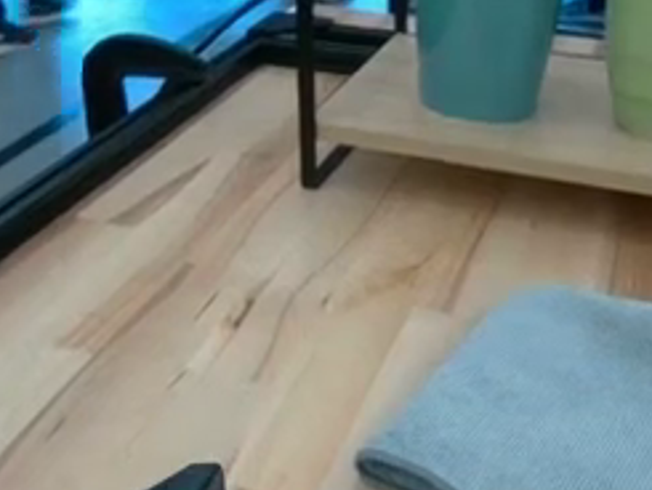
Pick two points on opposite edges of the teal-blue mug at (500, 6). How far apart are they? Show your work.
True size: about 8.3 cm
Opposite edges: (417, 4), (558, 9)
Size in pixels = sqrt((558 - 417)^2 + (9 - 4)^2) = 141 px
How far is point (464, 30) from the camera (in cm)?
50.0
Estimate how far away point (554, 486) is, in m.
0.33
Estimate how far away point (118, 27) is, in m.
3.53
